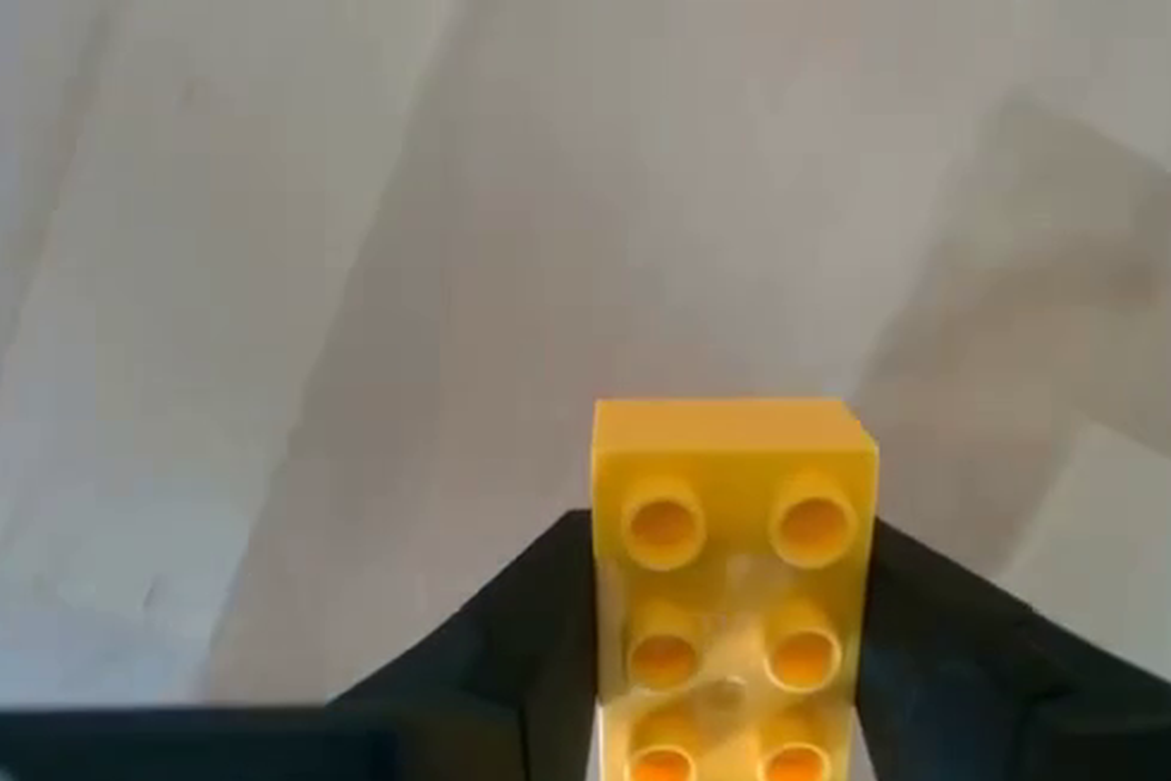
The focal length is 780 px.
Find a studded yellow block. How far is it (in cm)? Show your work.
Pixel: (734, 478)
Endpoints: (598, 629), (859, 629)
Size in pixels = 859 - 598 = 261 px
Real size ≈ 3.0 cm
Depth = focal length · real size / size in pixels = 780 · 3.0 / 261 = 9.0 cm
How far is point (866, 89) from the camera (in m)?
0.142
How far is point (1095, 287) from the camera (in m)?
0.158
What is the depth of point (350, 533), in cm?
14.5
